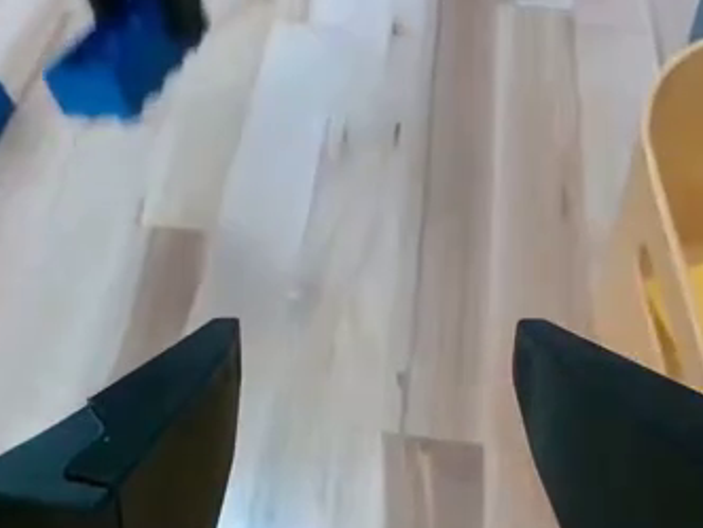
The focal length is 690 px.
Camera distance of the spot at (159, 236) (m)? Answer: around 0.322 m
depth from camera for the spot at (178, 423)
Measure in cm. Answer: around 7.2 cm
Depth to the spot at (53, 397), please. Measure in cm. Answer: around 28.3 cm
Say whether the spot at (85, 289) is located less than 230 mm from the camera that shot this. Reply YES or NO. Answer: NO
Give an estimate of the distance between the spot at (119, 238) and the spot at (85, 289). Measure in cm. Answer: around 3.0 cm
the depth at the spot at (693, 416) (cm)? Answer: around 7.4 cm
